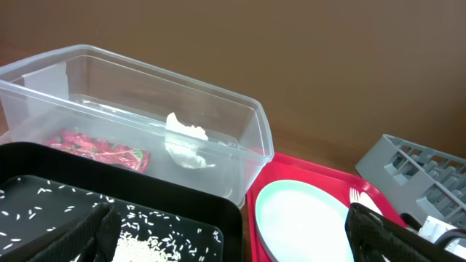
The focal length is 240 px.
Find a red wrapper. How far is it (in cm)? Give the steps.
Location: (95, 148)
Edge pixels: (53, 137), (148, 163)
Apparent span = sqrt((148 - 53)**2 + (163 - 137)**2) = 98 px
Physical span ~ 12.6 cm
Depth = focal length * physical span / apparent span = 240 * 12.6 / 98 = 30.9 cm
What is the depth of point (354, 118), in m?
0.653
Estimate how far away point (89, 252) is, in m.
0.079
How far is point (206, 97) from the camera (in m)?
0.420
